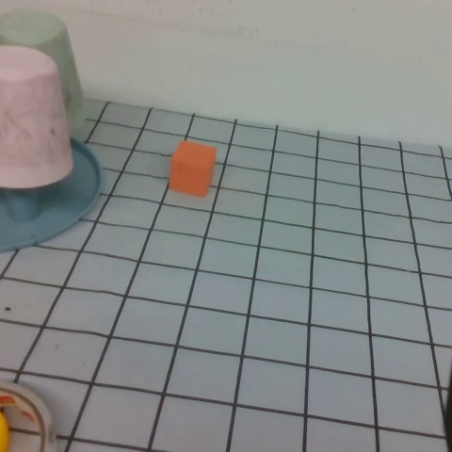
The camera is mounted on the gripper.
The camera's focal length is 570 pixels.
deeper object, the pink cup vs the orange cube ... The orange cube
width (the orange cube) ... 4.0 cm
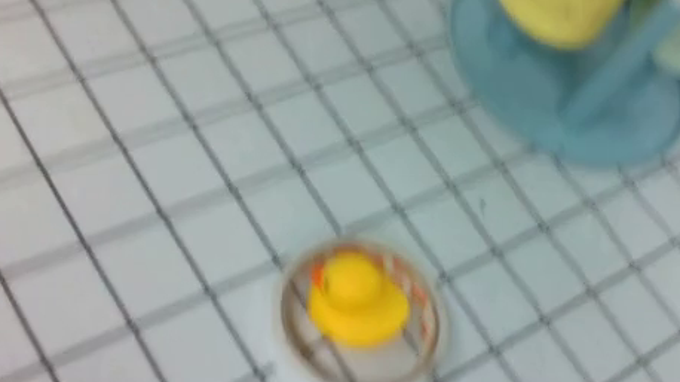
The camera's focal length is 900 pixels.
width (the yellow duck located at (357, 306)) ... 5.1 cm
